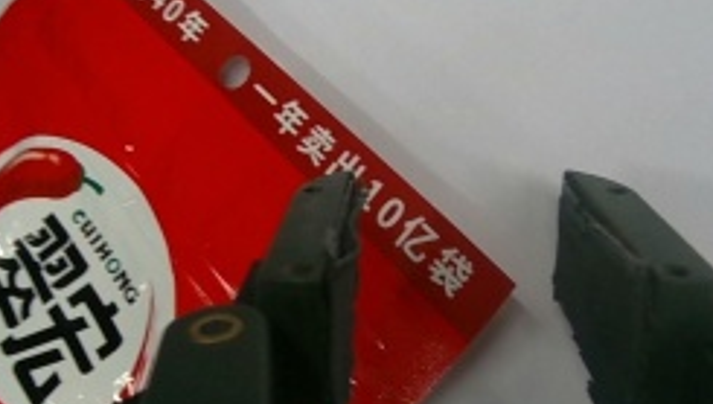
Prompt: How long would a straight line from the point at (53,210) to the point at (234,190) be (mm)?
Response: About 51 mm.

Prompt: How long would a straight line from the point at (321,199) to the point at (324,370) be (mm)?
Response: About 27 mm.

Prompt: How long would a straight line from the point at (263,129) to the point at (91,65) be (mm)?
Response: About 56 mm.

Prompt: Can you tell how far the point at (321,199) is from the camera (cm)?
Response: Close to 9 cm.

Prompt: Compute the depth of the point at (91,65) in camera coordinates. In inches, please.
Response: Depth: 6 in.

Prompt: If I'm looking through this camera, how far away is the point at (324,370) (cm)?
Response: Close to 7 cm.

